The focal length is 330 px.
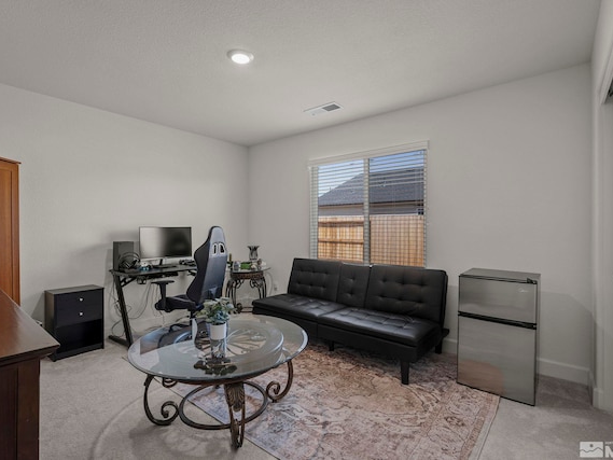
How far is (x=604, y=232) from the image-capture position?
7.69ft

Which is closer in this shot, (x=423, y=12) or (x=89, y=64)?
(x=423, y=12)

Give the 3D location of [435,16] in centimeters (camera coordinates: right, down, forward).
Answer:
(83, -137, 213)

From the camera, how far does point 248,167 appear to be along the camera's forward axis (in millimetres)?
5443

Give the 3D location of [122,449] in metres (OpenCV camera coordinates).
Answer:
(-1.06, 1.26, 1.87)

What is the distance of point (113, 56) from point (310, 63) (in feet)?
5.10

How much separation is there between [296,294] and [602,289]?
9.44 feet

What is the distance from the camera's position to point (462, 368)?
270cm

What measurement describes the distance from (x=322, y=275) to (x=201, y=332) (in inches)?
70.8

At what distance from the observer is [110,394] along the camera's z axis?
2.49 meters

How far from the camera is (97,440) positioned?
1.96 meters

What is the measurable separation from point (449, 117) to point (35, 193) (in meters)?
4.27

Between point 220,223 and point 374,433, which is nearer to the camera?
point 374,433

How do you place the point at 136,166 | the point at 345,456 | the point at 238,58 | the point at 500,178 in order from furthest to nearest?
the point at 136,166
the point at 500,178
the point at 238,58
the point at 345,456

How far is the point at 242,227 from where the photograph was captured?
5352 millimetres

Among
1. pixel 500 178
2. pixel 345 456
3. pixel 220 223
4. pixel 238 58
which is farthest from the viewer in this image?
pixel 220 223

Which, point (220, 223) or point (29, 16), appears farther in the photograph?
point (220, 223)

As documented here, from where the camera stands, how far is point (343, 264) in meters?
3.94

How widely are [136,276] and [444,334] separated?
3.22 metres

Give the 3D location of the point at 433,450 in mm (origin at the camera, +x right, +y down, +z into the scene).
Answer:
(723, 1258, 1891)

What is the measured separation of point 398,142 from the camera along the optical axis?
378cm

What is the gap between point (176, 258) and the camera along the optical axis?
4.25 meters

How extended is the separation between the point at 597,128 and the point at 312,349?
9.91 feet
